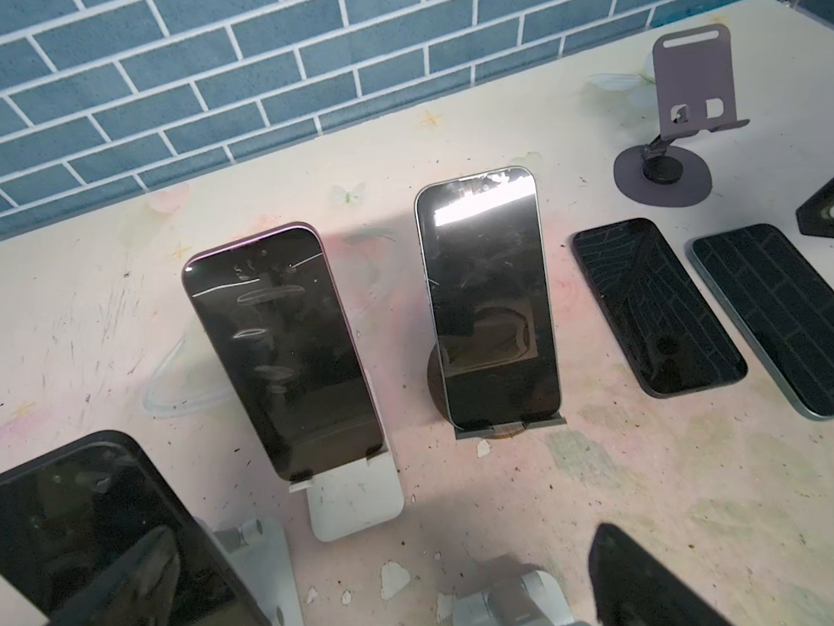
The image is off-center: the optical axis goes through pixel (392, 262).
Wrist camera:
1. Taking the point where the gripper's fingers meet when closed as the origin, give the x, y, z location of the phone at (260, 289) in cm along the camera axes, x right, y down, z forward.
(-6.2, -5.2, 11.6)
